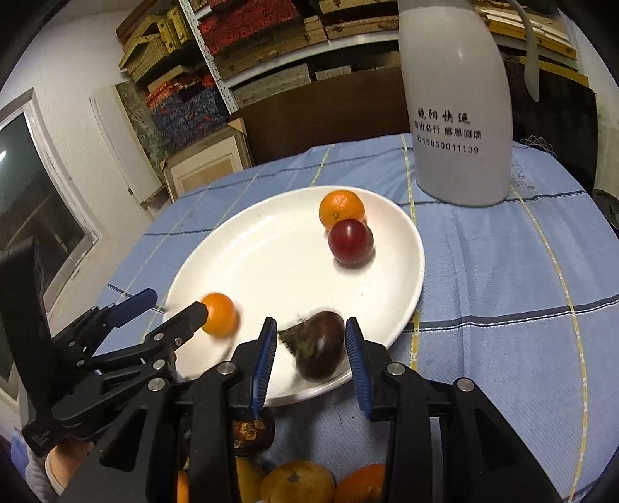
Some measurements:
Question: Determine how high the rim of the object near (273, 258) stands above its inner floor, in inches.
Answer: around 1.3 inches

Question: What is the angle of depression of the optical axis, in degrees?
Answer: around 40 degrees

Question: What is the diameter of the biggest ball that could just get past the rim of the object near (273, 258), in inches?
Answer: around 9.7 inches

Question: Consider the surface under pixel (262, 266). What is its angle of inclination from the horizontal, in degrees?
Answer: around 1 degree

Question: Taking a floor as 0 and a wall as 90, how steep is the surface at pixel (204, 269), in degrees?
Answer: around 42 degrees

